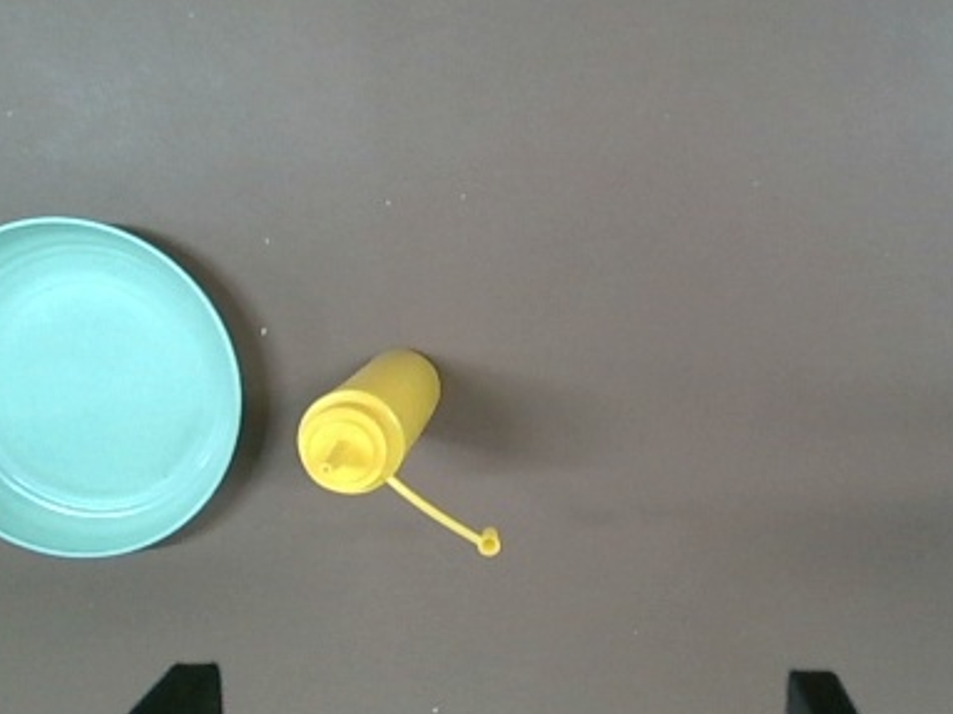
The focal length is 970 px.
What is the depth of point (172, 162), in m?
0.550
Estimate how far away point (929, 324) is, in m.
0.552
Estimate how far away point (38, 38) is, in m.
0.542
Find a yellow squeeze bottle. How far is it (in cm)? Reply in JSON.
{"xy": [362, 429], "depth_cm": 41.8}
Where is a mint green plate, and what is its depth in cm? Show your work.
Location: (68, 366)
Opposite edges: (69, 220), (69, 556)
Apparent span = 556 - 220 = 336 px
Physical span ~ 19.7 cm
Distance = focal length * physical span / apparent span = 970 * 19.7 / 336 = 56.9 cm
